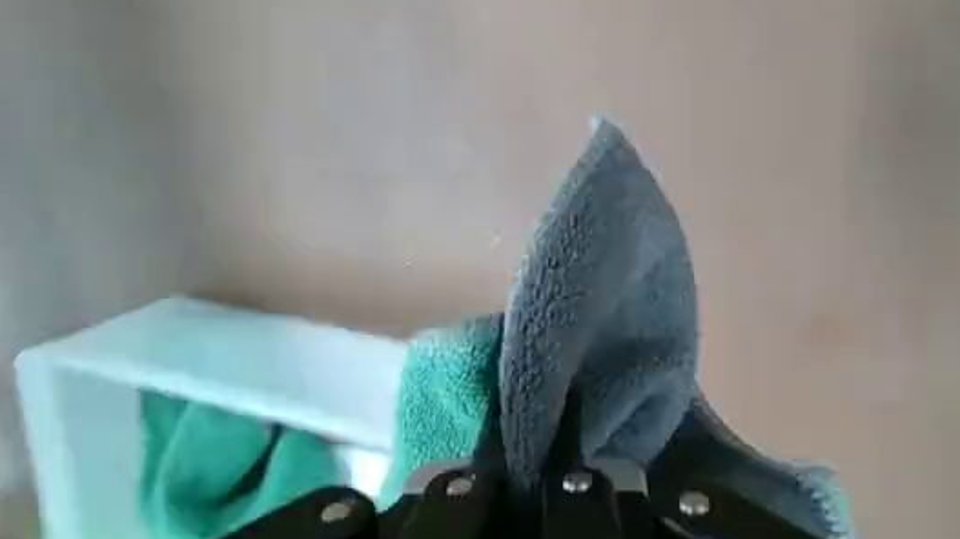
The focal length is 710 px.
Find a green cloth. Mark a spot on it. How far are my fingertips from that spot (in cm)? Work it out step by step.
Where the fingertips would meet: pixel (541, 417), depth ~ 15.6 cm
Green cloth: pixel (223, 468), depth ~ 44.1 cm
Forward = object depth - fingertip depth = 44.1 - 15.6 = 28.5 cm
Right of the fingertips ~ -21.6 cm
Down from the fingertips ~ 13.4 cm
Distance = sqrt(forward**2 + right**2 + down**2) = sqrt(28.5**2 + (-21.6)**2 + 13.4**2) = 38.2 cm
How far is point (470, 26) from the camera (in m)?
0.372
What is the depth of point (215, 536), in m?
0.435
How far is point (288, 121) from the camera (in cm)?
42.3
